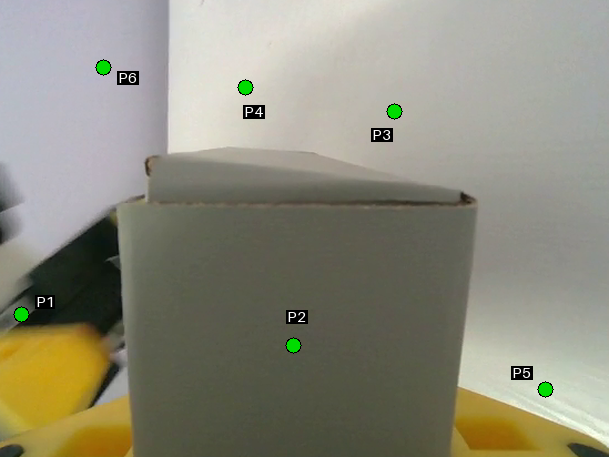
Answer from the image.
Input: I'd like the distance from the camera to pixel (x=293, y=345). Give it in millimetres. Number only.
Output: 54
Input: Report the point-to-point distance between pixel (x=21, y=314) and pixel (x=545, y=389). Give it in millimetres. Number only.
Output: 225
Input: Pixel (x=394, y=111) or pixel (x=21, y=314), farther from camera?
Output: pixel (x=394, y=111)
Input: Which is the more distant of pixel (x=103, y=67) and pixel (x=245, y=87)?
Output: pixel (x=103, y=67)
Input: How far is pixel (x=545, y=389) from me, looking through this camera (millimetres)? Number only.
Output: 168
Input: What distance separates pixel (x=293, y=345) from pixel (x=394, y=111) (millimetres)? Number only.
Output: 203
